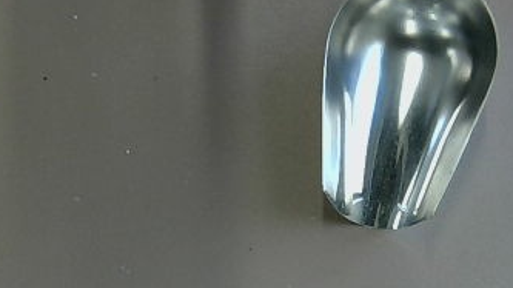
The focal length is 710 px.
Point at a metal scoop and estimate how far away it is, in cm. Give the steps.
Position in the image: (413, 37)
Edge pixels: (326, 54), (495, 58)
Span in pixels = √((495 − 326)² + (58 − 54)²) = 169 px
True span ≈ 9.5 cm
Distance = focal length × true span / span in pixels = 710 × 9.5 / 169 = 39.9 cm
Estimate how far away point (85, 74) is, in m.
0.444
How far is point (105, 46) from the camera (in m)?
0.444
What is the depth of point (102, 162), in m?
0.439
